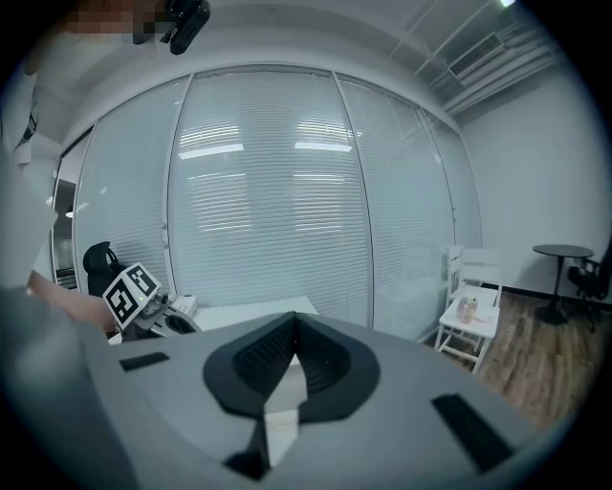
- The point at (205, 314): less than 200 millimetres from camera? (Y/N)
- N.
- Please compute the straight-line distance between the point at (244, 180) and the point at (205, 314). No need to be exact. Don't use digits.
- Six hundred twenty-seven millimetres.
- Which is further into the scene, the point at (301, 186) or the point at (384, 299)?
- The point at (384, 299).
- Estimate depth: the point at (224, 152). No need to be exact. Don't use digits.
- Six hundred one millimetres.
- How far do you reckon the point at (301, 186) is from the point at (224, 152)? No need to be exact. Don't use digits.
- Four hundred thirty-one millimetres.
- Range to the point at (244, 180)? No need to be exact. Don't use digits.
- Six hundred twenty-six millimetres.
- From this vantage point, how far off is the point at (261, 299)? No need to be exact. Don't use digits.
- Six hundred forty-two millimetres.
